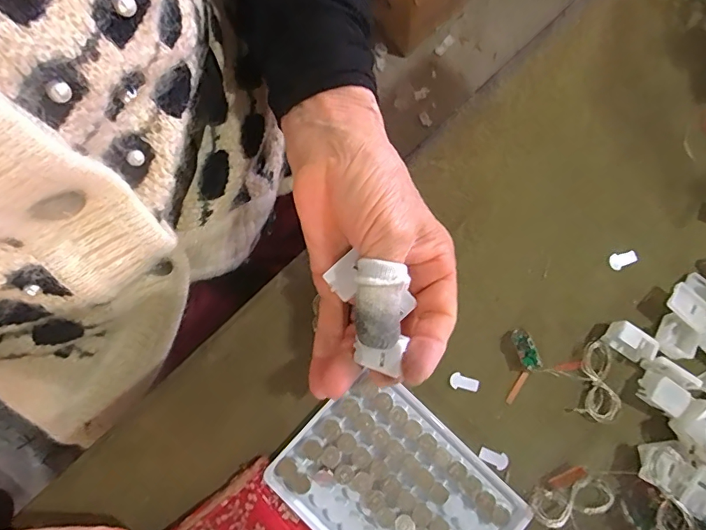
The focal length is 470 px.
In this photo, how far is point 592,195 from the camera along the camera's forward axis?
299 mm

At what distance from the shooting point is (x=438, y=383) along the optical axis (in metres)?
0.283

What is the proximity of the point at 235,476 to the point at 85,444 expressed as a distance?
0.584 feet

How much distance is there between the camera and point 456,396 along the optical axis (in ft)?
0.929

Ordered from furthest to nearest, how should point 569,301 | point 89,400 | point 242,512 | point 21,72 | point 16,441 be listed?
point 16,441, point 89,400, point 569,301, point 242,512, point 21,72

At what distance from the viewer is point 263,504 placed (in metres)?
0.264

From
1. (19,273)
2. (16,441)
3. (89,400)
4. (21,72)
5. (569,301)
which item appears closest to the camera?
(21,72)

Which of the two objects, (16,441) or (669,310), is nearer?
(669,310)

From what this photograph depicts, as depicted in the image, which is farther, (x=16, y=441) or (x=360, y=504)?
(x=16, y=441)

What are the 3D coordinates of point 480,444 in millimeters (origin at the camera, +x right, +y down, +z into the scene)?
(76, 107, 278)

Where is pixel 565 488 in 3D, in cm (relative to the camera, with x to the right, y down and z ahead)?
(12.3, 12.9, 27.0)

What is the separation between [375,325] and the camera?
22.2 centimetres

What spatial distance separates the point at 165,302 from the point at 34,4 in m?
0.207

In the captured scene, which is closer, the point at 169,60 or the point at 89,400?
the point at 169,60

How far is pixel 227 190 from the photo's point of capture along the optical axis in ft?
1.014

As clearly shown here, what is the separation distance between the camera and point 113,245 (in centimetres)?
21.9

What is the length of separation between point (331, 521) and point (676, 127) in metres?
0.325

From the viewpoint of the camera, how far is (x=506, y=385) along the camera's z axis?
28.5cm

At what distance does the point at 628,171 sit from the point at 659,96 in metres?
0.055

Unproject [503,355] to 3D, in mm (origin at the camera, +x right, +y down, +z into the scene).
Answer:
(92, 55, 287)

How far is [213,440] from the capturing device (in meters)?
0.274

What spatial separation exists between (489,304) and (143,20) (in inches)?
9.14
